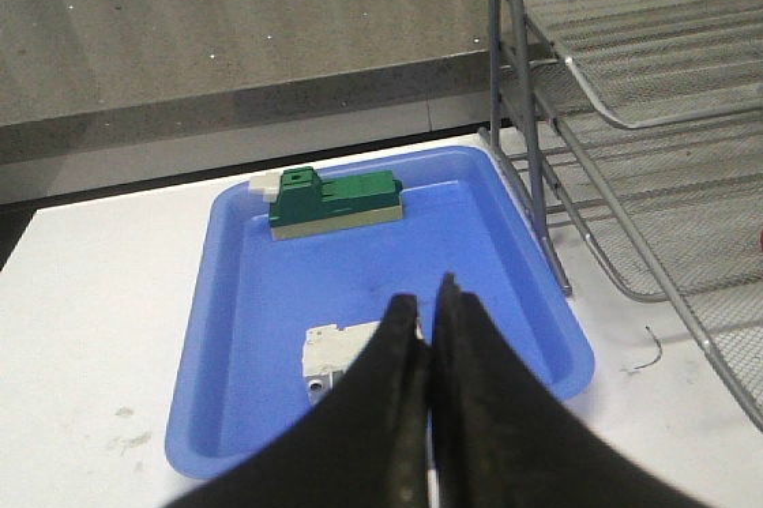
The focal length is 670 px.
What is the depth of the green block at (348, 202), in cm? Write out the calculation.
Actual size ≈ 11.0 cm
Endpoints: (271, 202), (399, 202)
Size in pixels = 399 − 271 = 128 px
Distance = focal length × actual size ÷ size in pixels = 670 × 11.0 ÷ 128 = 57.6 cm
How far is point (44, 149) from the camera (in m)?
0.660
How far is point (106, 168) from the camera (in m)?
0.683
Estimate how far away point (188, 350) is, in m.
0.447
